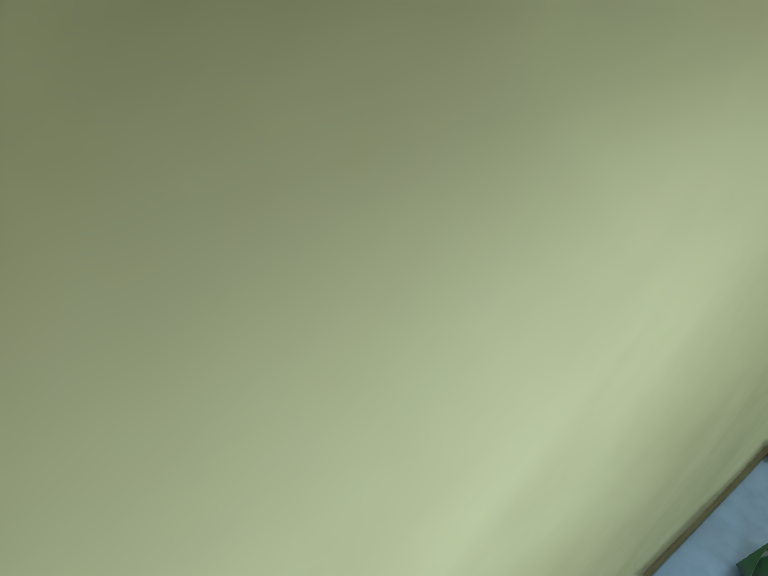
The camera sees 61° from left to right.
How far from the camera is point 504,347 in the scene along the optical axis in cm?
33.9

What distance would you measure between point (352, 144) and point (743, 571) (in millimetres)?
1491

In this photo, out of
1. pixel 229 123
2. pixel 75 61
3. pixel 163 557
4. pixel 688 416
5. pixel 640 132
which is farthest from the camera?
pixel 688 416

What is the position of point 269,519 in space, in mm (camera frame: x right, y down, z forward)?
(-49, 99, 278)

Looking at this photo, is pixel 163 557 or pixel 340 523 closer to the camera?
pixel 163 557

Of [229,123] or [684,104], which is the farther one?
[684,104]

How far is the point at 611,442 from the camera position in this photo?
0.596m

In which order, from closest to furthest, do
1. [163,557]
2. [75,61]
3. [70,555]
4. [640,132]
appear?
1. [75,61]
2. [70,555]
3. [163,557]
4. [640,132]

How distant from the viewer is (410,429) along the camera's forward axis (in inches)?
12.56

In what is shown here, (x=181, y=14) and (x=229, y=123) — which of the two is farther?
(x=229, y=123)

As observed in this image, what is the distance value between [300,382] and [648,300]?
30.0cm

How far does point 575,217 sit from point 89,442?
230 mm

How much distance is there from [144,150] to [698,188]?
1.149 ft

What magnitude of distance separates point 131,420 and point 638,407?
0.506 metres

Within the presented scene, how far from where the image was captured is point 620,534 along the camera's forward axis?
0.913 m

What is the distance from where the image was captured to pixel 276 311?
0.212m

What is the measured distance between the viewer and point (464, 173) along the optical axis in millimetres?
238

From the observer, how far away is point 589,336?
0.412 metres

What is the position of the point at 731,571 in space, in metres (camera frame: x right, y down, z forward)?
(0.717, 0.585, 1.343)

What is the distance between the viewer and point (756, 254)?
1.886 feet

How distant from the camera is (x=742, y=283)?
1.962 ft

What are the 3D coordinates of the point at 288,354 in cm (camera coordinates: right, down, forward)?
(-3.3, 2.3, 22.7)

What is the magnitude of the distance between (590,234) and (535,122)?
0.339 feet
